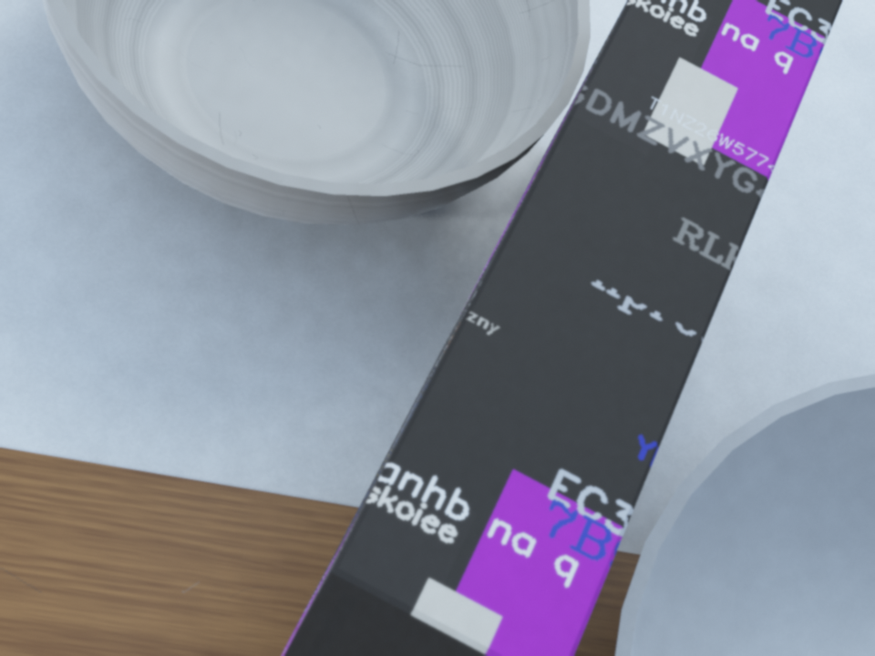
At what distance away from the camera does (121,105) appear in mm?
365

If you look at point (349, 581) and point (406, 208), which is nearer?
point (349, 581)

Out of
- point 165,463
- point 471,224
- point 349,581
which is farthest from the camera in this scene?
point 471,224

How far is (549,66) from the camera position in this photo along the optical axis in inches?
16.45

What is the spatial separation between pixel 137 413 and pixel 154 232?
0.152 ft

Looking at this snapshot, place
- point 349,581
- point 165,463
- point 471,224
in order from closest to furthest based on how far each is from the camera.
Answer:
point 349,581 < point 165,463 < point 471,224

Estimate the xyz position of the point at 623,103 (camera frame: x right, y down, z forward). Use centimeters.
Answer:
(3.5, -4.2, 33.3)

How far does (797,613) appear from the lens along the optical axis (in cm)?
38.7

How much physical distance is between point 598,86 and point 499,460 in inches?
3.31

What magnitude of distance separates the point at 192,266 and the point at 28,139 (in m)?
0.048

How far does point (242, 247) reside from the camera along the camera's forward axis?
1.335 feet

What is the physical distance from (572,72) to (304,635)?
0.164 metres

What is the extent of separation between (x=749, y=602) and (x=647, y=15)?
126mm

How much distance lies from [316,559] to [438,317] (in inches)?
2.74

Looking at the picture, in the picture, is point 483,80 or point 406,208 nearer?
point 406,208

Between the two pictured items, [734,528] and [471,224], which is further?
[471,224]

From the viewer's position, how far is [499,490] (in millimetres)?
283

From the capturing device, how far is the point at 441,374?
29.1 centimetres

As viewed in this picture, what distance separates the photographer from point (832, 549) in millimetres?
393

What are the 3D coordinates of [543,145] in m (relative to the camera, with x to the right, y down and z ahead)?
(0.027, -0.046, 0.447)

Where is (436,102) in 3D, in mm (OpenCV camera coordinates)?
(0, -55, 436)

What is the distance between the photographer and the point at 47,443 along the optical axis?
1.211 ft

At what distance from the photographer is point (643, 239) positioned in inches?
12.50
